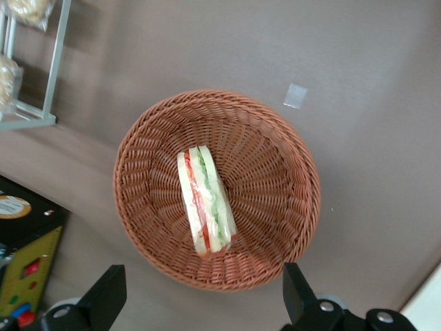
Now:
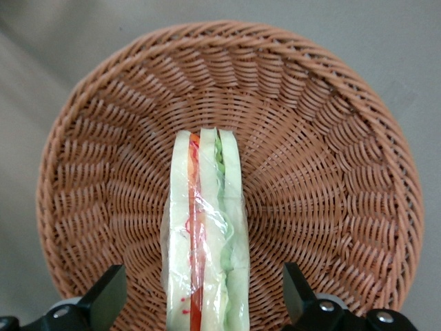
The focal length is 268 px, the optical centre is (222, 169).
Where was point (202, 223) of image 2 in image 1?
[200, 198]
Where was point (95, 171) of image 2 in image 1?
[141, 188]
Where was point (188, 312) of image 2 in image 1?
[202, 236]
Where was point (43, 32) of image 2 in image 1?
[88, 119]
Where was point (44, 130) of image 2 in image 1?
[105, 173]
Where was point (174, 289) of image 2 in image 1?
[194, 228]
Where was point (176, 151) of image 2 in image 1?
[179, 165]
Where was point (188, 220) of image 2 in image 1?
[193, 198]
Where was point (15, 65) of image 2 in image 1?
[79, 142]
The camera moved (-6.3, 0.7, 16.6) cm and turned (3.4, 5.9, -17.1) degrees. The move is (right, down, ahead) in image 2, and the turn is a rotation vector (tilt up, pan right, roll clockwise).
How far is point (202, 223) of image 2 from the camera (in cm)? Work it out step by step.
In image 1: (200, 198)
Lens distortion: small
With the camera's turn undone = (200, 198) rotated by (-3.4, -5.9, 17.1) degrees = (162, 202)
Shift in x = 162 − 202 = -40 px
Pixels from centre = 162 − 222 = -60 px
Depth = (focal length × move right − pixels from centre × move ahead) ÷ shift = (268 × (-6.3) − (-60) × 16.6) ÷ (-40) = (-1688.4 − (-996)) ÷ (-40) = -692.4 ÷ (-40) = 17.3 cm
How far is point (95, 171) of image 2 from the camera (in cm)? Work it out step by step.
In image 1: (141, 188)
Lens distortion: small
With the camera's turn undone = (141, 188) rotated by (-3.4, -5.9, 17.1) degrees = (105, 175)
Shift in x = 105 − 95 = 10 px
Pixels from centre = 105 − 222 = -117 px
Depth = (focal length × move right − pixels from centre × move ahead) ÷ shift = (268 × (-6.3) − (-117) × 16.6) ÷ 10 = (-1688.4 − (-1942.2)) ÷ 10 = 253.8 ÷ 10 = 25.4 cm
